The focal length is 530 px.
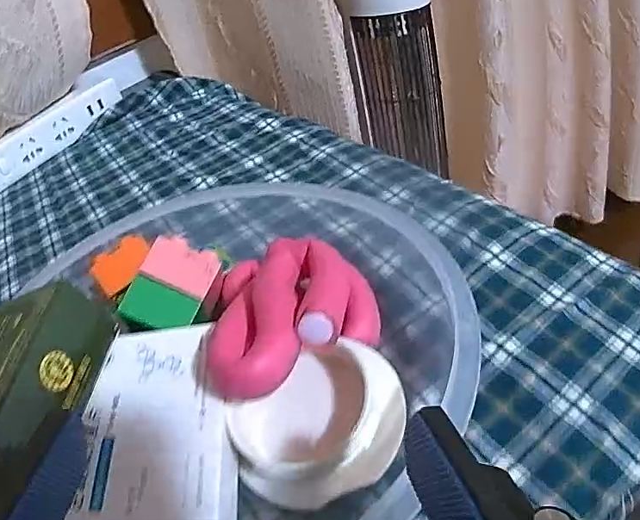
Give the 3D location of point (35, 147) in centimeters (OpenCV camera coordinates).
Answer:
(-28.7, -11.8, 48.0)

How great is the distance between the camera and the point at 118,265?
25.1 cm

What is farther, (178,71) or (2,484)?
(178,71)

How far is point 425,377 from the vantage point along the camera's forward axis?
20.3 cm

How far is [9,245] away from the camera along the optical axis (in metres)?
0.363

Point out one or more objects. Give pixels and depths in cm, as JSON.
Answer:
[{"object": "tower heater", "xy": [388, 39], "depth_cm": 61.4}]

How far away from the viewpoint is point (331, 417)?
16.3 cm

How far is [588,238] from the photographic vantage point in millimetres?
1305

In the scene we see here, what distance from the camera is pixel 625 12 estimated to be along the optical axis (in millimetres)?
977

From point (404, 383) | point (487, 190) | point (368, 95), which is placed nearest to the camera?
point (404, 383)

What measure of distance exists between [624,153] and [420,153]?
82.1 cm

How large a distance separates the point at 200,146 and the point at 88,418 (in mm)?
287

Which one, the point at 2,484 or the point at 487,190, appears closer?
the point at 2,484

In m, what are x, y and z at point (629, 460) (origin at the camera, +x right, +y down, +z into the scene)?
(0.108, 0.066, 0.151)

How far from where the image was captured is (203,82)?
1.759 feet

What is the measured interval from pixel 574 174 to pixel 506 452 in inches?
47.72

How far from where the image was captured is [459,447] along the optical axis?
9.4cm

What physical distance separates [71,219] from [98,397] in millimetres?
236
